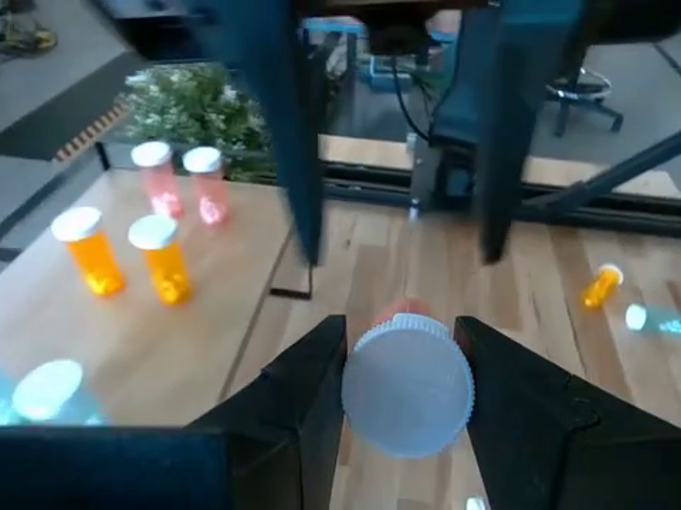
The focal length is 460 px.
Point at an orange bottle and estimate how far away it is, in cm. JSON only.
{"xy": [77, 233], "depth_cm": 28.7}
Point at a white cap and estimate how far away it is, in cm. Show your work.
Position in the image: (153, 228)
Opposite edges: (129, 232), (175, 232)
Size in pixels = 175 - 129 = 46 px
Real size: about 2.8 cm
Distance from the camera = focal length * real size / size in pixels = 460 * 2.8 / 46 = 28.0 cm
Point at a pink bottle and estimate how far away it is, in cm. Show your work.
Position in the image: (203, 157)
Opposite edges: (199, 147), (215, 225)
Size in pixels = sqrt((215 - 199)^2 + (225 - 147)^2) = 80 px
Real size: about 6.6 cm
Distance from the camera = focal length * real size / size in pixels = 460 * 6.6 / 80 = 38.0 cm
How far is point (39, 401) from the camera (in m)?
0.201
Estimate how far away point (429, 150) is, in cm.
71.5
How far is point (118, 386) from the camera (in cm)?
27.2
